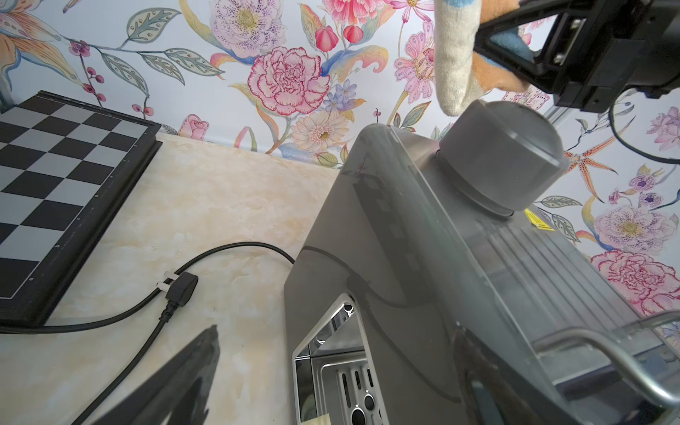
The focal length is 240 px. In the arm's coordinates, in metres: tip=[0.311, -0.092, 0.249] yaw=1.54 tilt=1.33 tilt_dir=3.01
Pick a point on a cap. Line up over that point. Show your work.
Cap: at (504, 158)
Going straight down, the gripper lands: below the image
Offset right in the image ≈ 0.076 m
Offset up in the image ≈ 0.082 m
Image right, in the arm's axes = (cos(yaw), sin(yaw)) = (cos(1.54), sin(1.54)) = (0.031, 1.000)
Image up, in the arm's axes = (-sin(yaw), cos(yaw)) = (-1.000, 0.031)
Move = offset right × image right + offset up × image up = 0.076 × (0.031, 1.000) + 0.082 × (-1.000, 0.031) = (-0.080, 0.079) m
New position = tip + move = (0.311, -0.092) + (-0.080, 0.079) = (0.231, -0.013) m
Length of the move = √((-0.080)² + 0.079²) = 0.112 m
Already lined up (within 0.02 m)? 0.112 ≥ 0.02, so no
